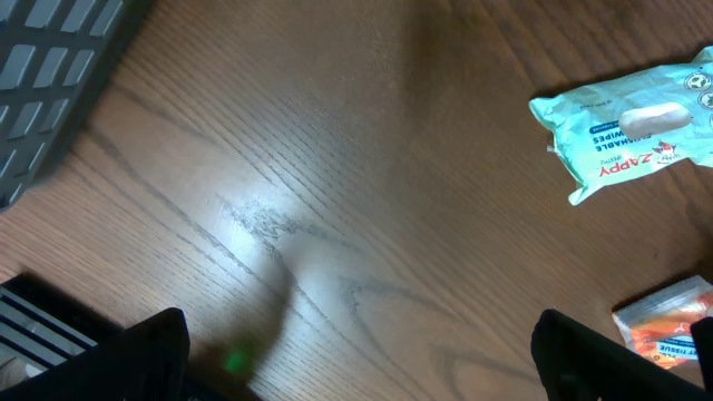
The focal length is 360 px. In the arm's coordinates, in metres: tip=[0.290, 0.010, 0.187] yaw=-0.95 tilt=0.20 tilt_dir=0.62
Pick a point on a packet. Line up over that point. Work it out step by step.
Packet: at (654, 322)
Spot straight below the gripper: (359, 180)
Gap right in the image ≈ 0.241 m
Gap up in the image ≈ -0.110 m
Image right, in the arm's axes = (cos(yaw), sin(yaw)) = (cos(-0.95), sin(-0.95)) = (0.582, -0.813)
Image up, in the arm's axes = (-sin(yaw), cos(yaw)) = (0.813, 0.582)
Move = gap right × image right + gap up × image up = 0.241 × (0.582, -0.813) + (-0.110) × (0.813, 0.582) = (0.051, -0.260) m
Goal = tip + move = (0.290, 0.010) + (0.051, -0.260) = (0.341, -0.250) m
Length of the move = √(0.051² + (-0.260)²) = 0.265 m
Lined up already (within 0.02 m)? 0.265 ≥ 0.02, so no
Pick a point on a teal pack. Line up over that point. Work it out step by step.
Teal pack: at (607, 159)
Spot straight below the gripper: (359, 180)
Gap right in the image ≈ 0.167 m
Gap up in the image ≈ 0.024 m
Image right, in the arm's axes = (cos(yaw), sin(yaw)) = (cos(-0.95), sin(-0.95)) = (0.582, -0.813)
Image up, in the arm's axes = (-sin(yaw), cos(yaw)) = (0.813, 0.582)
Move = gap right × image right + gap up × image up = 0.167 × (0.582, -0.813) + 0.024 × (0.813, 0.582) = (0.117, -0.122) m
Goal = tip + move = (0.290, 0.010) + (0.117, -0.122) = (0.407, -0.112) m
Length of the move = √(0.117² + (-0.122)²) = 0.169 m
Lined up already (within 0.02 m)? 0.169 ≥ 0.02, so no
